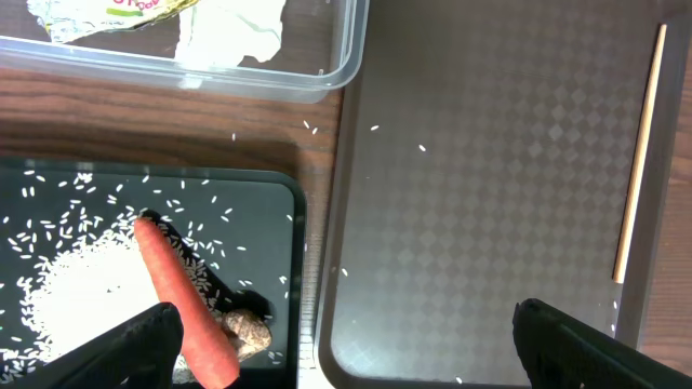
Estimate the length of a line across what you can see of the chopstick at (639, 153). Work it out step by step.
Actual size ≈ 24.6 cm
Edges: (617, 283), (663, 23)
Apparent size = √((663 − 617)² + (283 − 23)²) = 264 px
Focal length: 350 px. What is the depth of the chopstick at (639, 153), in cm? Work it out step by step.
Distance from the camera = focal length × actual size / apparent size = 350 × 24.6 / 264 = 32.6 cm
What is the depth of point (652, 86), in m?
0.324
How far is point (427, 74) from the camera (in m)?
0.298
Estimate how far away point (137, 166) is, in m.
0.271
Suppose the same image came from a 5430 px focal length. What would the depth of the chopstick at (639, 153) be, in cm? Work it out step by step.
Distance from the camera = focal length × actual size / apparent size = 5430 × 24.6 / 264 = 506.0 cm
